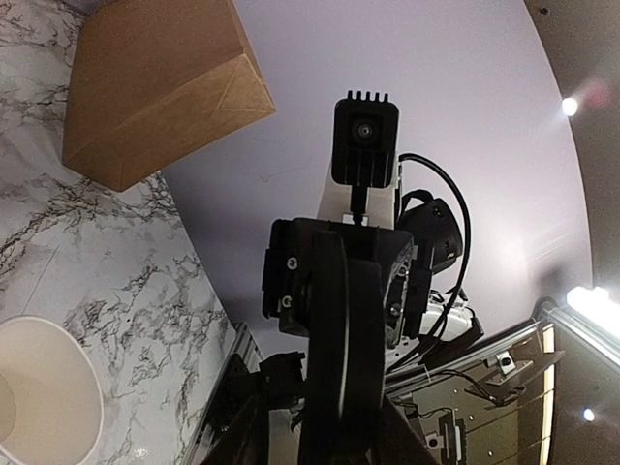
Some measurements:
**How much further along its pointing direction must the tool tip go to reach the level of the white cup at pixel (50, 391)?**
3.3 centimetres

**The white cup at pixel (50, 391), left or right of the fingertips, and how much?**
Left 17.8 centimetres

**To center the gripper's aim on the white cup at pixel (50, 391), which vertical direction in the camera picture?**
Down

